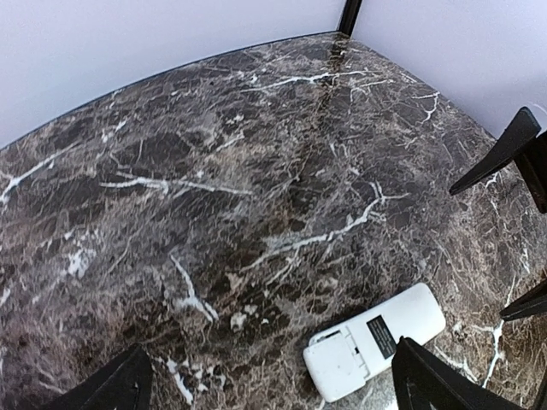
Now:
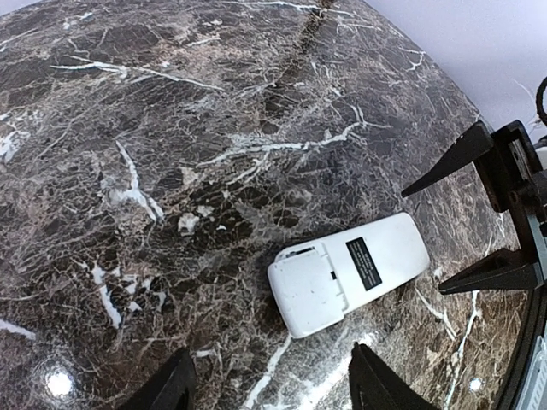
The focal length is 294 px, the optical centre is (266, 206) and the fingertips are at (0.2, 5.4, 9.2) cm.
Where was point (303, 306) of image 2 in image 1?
[332, 378]
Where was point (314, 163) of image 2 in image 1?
[338, 251]
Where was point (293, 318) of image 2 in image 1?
[324, 388]
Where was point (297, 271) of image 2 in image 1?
[326, 352]
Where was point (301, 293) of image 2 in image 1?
[330, 369]
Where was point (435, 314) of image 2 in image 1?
[455, 365]
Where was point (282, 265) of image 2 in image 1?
[313, 349]
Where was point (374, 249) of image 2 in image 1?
[392, 324]
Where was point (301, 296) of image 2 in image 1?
[330, 371]
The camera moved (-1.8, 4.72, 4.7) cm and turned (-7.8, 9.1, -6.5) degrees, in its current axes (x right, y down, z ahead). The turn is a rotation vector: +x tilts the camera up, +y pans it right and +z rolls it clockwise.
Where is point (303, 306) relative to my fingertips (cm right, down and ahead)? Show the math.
Same point in image 1: (332, 378)
Lens distortion: too large to triangulate
Estimated depth ≈ 16.7 cm
Right of the camera ≈ 2.2 cm
Down from the camera ≈ 5.9 cm
From the fingertips = (right, down, depth) - fingertips = (2.2, 5.9, 16.7) - (0.2, 5.4, 9.2) = (2.0, 0.5, 7.5) cm
Between the fingers? no
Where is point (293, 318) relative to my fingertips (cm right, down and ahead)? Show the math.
Same point in image 1: (324, 388)
Lens distortion: too large to triangulate
Estimated depth ≈ 16.2 cm
Right of the camera ≈ 1.6 cm
Down from the camera ≈ 6.5 cm
From the fingertips = (right, down, depth) - fingertips = (1.6, 6.5, 16.2) - (0.2, 5.4, 9.2) = (1.4, 1.1, 7.0) cm
Between the fingers? no
